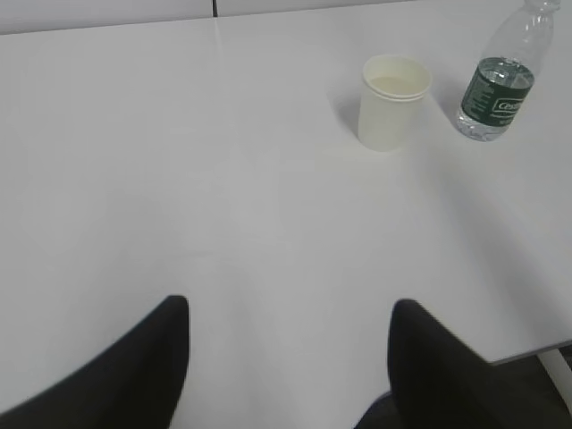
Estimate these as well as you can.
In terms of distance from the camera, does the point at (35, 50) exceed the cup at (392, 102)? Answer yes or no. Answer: Yes
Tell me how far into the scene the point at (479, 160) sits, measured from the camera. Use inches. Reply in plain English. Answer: The distance from the camera to the point at (479, 160) is 19.3 in.
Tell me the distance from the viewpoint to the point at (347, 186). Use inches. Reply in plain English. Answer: The scene depth at the point at (347, 186) is 18.0 in.
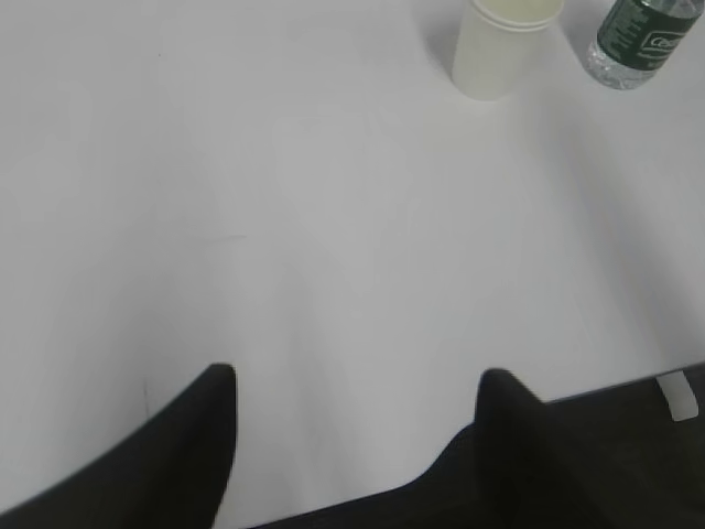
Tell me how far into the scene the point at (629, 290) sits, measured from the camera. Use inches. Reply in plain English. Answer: The distance from the camera to the point at (629, 290) is 14.6 in.
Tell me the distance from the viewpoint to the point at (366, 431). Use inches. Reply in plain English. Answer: The scene depth at the point at (366, 431) is 12.3 in.
